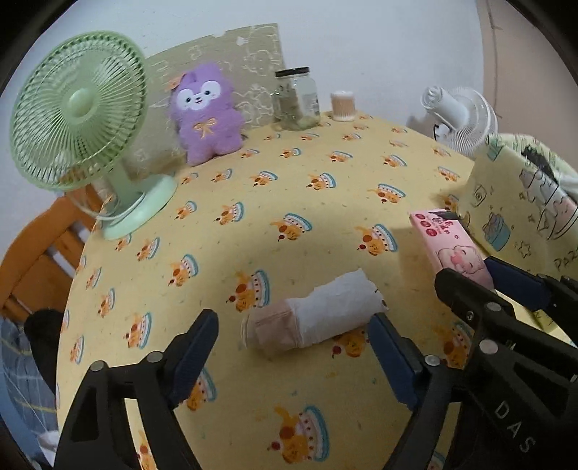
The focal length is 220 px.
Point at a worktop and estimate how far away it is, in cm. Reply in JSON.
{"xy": [289, 188], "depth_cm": 26.5}
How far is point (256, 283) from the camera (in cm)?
17.9
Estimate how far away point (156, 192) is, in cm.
31.4
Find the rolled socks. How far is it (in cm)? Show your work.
Pixel: (314, 316)
Opposite edges: (304, 297), (321, 342)
Size in the image = √((321 - 304)² + (342 - 297)²) = 48 px
Actual size ≈ 3.1 cm
Depth = focal length · actual size / size in the image = 220 · 3.1 / 48 = 14.2 cm
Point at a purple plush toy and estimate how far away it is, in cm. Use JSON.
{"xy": [207, 115], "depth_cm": 33.6}
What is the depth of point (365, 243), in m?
0.19
